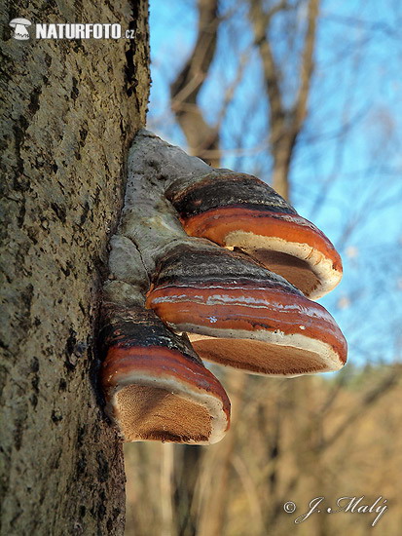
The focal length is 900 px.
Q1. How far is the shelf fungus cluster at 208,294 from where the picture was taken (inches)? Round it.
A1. 18in

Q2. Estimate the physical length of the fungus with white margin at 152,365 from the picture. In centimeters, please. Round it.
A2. 11cm

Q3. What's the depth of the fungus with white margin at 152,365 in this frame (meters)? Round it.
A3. 0.42m

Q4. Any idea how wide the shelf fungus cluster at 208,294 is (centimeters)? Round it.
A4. 12cm

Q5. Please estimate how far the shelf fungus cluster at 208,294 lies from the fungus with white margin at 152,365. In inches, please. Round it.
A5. 2in

